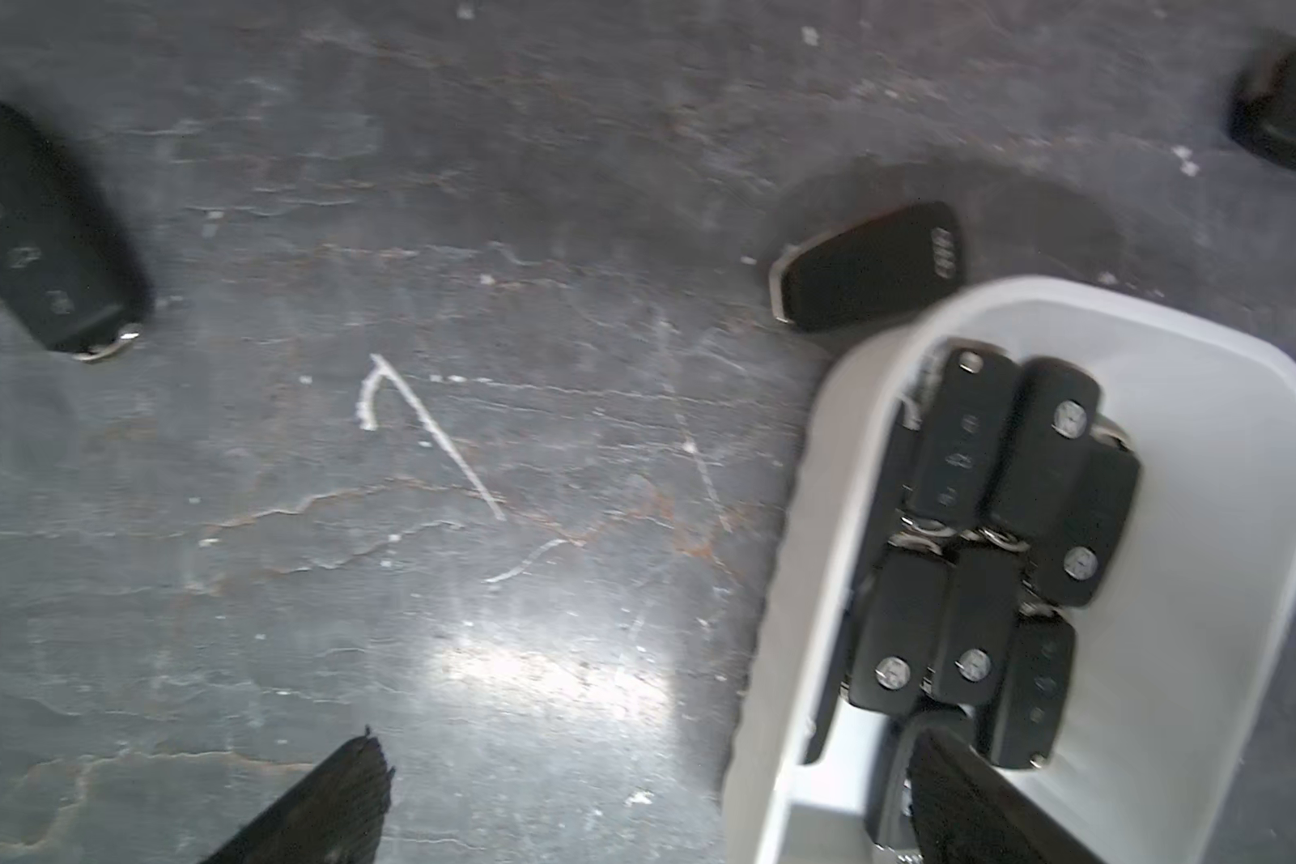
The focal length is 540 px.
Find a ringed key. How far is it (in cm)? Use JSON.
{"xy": [868, 270], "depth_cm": 19.0}
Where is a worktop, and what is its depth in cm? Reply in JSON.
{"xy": [461, 504], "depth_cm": 20.2}
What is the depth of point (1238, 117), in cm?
21.8
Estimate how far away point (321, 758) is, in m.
0.210
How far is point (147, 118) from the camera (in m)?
0.172
